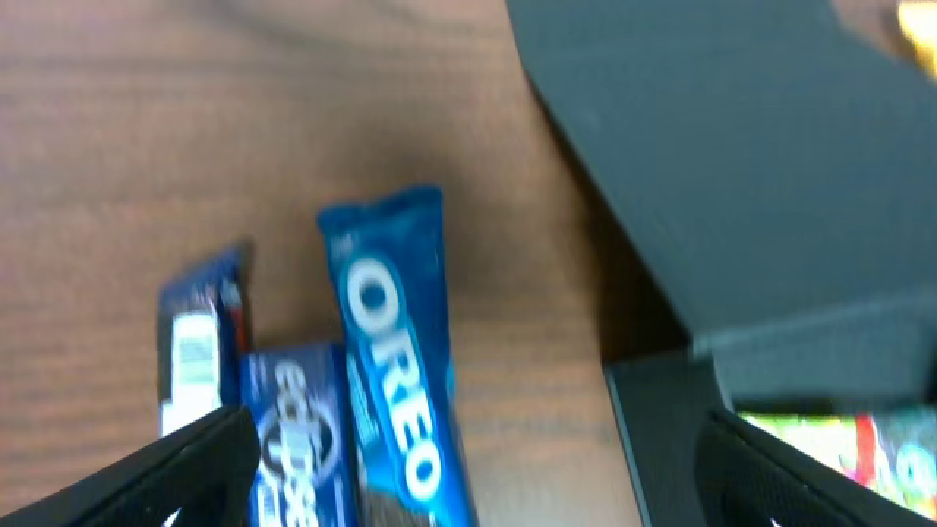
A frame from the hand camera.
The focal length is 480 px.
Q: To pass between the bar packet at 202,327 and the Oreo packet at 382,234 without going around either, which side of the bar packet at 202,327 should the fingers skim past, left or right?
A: right
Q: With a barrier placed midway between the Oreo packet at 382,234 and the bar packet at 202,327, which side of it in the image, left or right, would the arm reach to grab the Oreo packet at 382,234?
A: right
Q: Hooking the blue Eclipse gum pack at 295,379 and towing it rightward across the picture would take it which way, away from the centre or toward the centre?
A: toward the centre
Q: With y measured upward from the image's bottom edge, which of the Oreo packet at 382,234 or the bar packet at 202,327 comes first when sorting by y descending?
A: the Oreo packet
